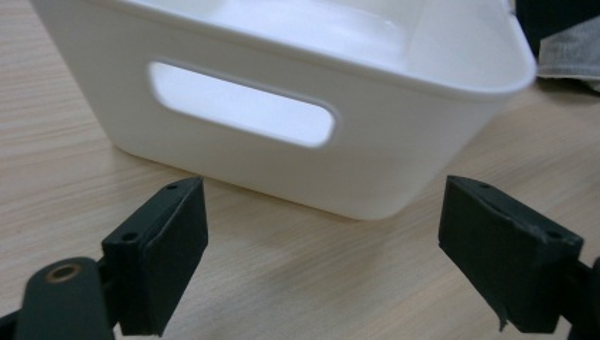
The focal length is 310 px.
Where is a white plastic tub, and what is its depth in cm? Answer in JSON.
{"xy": [316, 101], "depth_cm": 10.8}
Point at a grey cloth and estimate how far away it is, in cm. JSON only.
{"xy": [569, 48], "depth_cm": 26.8}
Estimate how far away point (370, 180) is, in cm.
13.7
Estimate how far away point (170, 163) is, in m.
0.17
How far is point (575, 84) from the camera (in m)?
0.33
